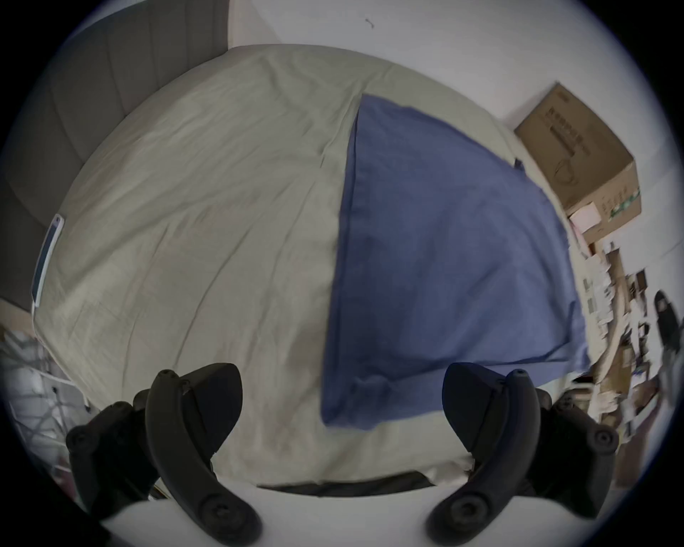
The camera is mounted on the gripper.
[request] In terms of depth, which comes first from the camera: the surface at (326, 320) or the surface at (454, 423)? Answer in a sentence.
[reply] Between the surface at (326, 320) and the surface at (454, 423), the lens is nearest to the surface at (454, 423).
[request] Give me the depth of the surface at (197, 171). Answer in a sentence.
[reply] The surface at (197, 171) has a depth from the camera of 16.6 centimetres.
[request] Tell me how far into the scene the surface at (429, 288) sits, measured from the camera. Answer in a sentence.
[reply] The distance from the camera to the surface at (429, 288) is 17.7 centimetres.
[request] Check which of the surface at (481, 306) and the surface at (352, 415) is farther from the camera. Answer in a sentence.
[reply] Given the surface at (481, 306) and the surface at (352, 415), the farther one from the lens is the surface at (481, 306).
